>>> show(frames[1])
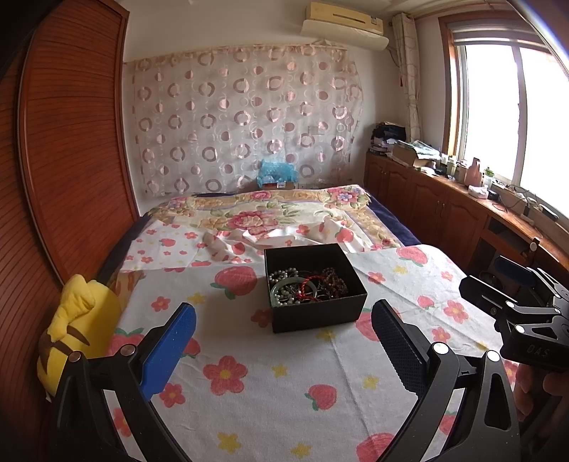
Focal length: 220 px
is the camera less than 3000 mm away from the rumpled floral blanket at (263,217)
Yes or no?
yes
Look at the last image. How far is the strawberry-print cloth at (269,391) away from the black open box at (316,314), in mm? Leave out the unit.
114
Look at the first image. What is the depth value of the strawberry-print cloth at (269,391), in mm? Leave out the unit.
208
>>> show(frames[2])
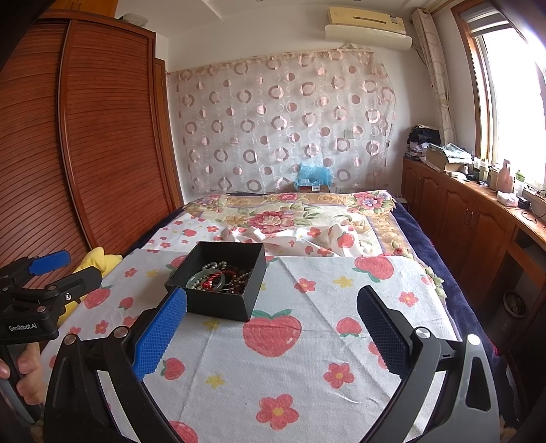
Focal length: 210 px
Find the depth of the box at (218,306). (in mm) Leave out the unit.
271
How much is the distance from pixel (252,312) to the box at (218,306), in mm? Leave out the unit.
52
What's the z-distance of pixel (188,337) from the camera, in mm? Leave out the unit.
253
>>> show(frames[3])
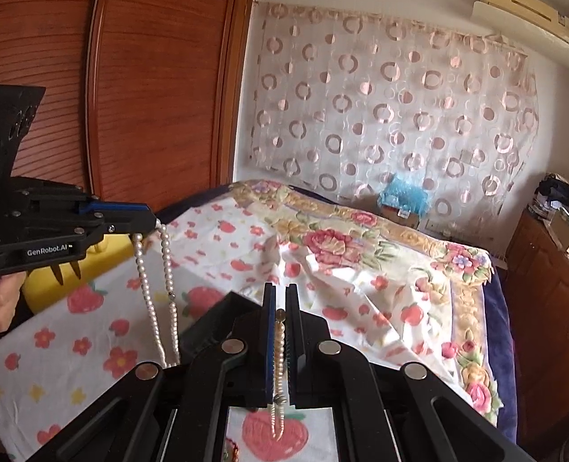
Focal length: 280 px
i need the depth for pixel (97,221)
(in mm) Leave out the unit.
150
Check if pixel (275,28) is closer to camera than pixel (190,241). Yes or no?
no
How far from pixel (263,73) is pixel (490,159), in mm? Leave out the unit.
1888
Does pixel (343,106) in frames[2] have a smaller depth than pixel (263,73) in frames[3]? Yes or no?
yes
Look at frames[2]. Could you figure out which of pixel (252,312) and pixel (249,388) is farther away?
pixel (252,312)
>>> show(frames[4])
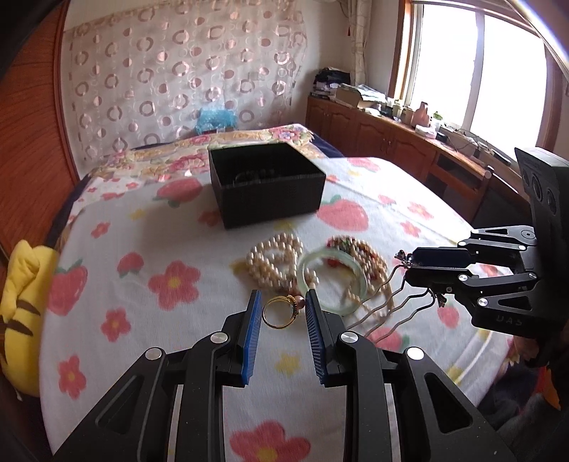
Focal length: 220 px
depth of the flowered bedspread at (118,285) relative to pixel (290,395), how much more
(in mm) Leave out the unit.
48
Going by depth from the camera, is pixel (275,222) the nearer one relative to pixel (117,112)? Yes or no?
yes
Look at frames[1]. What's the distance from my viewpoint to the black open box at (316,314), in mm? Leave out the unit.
268
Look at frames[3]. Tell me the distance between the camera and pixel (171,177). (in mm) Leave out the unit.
1155
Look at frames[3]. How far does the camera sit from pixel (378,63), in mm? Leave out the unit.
1616
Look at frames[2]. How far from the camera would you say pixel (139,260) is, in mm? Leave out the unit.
436
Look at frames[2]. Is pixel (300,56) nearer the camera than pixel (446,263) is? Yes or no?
no
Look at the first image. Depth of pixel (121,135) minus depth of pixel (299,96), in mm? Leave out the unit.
-859
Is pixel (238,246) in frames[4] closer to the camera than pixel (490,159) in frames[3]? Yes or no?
yes
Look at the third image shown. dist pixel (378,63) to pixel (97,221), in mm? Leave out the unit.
2044
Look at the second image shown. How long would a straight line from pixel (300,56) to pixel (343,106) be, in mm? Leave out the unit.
665
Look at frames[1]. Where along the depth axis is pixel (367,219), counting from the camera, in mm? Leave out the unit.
1183
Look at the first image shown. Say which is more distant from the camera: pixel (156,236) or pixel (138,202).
pixel (138,202)
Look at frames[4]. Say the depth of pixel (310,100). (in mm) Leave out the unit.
1930
